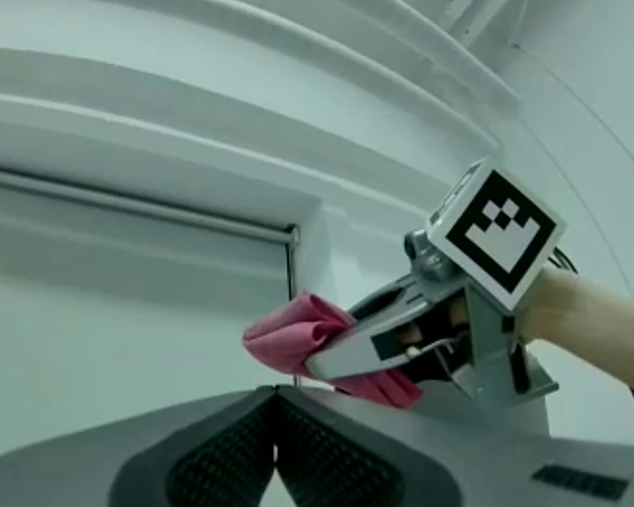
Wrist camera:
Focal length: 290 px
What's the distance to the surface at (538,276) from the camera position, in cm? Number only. 15.8
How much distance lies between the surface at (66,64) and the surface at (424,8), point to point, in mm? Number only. 1830
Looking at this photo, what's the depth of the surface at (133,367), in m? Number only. 0.598
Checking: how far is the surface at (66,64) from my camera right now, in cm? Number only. 55.9
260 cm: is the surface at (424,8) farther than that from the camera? No
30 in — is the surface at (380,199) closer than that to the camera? No
